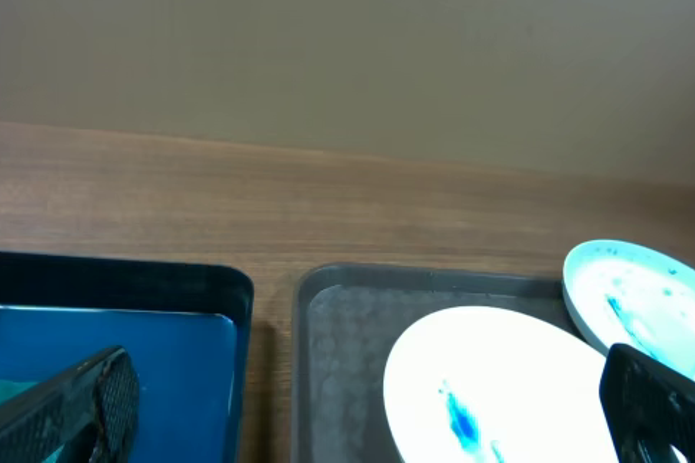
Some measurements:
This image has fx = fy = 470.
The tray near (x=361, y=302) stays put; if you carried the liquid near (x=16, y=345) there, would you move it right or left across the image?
right

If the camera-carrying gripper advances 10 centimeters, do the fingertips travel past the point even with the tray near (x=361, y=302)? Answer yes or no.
no

